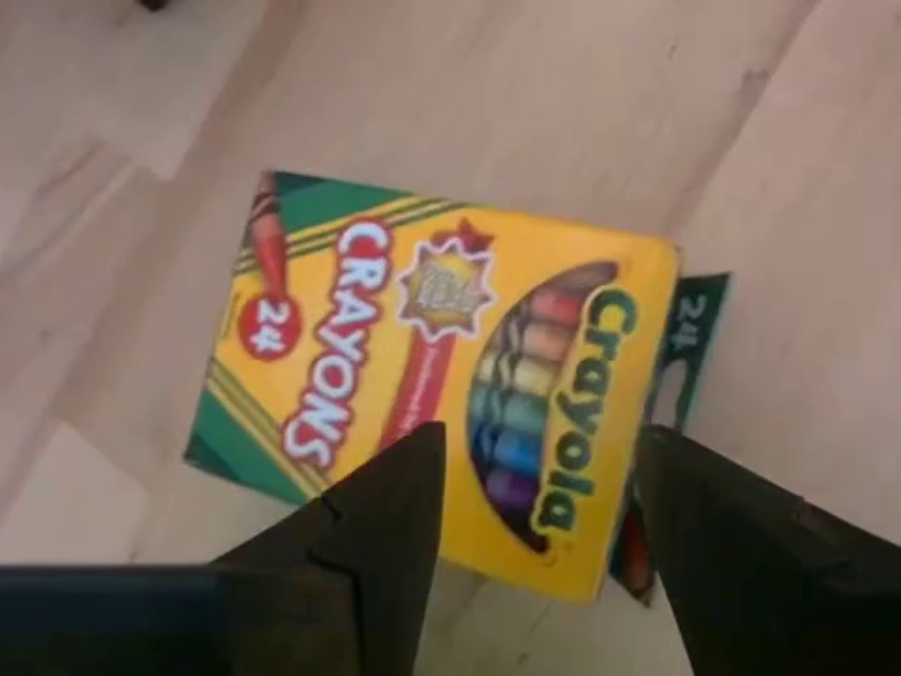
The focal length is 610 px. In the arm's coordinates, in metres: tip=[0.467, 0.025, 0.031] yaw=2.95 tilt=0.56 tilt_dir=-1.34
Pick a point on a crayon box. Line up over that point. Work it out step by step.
Crayon box: at (445, 406)
Where the gripper would land: (556, 443)
Offset right in the picture ≈ -0.021 m
Offset up in the picture ≈ 0.007 m
Picture right, in the arm's axes = (cos(yaw), sin(yaw)) = (cos(2.95), sin(2.95)) = (-0.982, 0.190)
Picture up, in the arm's axes = (-sin(yaw), cos(yaw)) = (-0.190, -0.982)
Move = offset right × picture right + offset up × picture up = -0.021 × (-0.982, 0.190) + 0.007 × (-0.190, -0.982) = (0.019, -0.011) m
Goal = tip + move = (0.467, 0.025) + (0.019, -0.011) = (0.486, 0.014) m
Distance to move = √(0.019² + (-0.011)²) = 0.022 m
Lined up already (within 0.02 m)? 0.022 ≥ 0.02, so no
